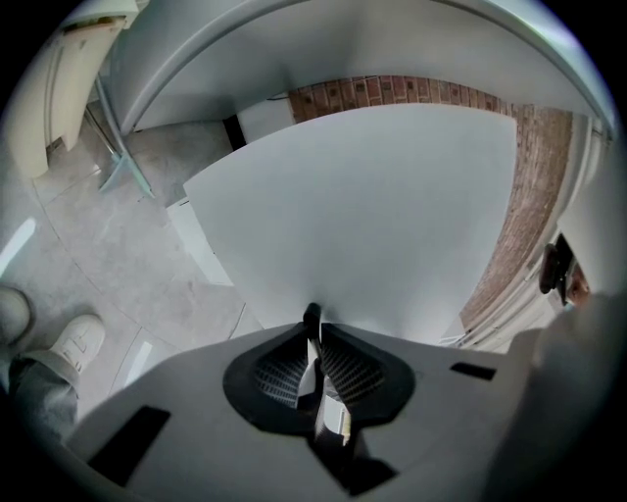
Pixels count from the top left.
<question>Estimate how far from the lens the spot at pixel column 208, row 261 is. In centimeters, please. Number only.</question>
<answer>43.2</answer>
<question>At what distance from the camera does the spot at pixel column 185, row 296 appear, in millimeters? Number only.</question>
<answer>417</answer>
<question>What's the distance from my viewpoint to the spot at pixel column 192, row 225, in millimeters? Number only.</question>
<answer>360</answer>
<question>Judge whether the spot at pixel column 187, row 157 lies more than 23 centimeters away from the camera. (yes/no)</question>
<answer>yes</answer>
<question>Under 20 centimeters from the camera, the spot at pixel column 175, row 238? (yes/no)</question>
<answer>no</answer>
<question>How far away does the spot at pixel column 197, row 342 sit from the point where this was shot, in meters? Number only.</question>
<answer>0.435</answer>
